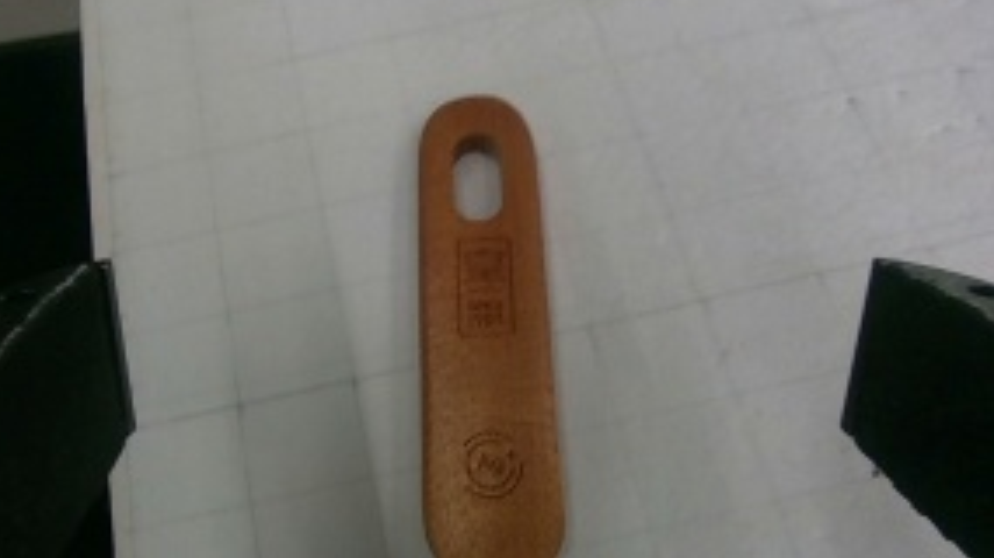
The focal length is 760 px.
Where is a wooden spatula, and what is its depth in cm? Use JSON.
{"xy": [493, 483], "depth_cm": 13.2}
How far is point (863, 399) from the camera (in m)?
0.088
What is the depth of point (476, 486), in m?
0.132
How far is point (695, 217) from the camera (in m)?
0.155
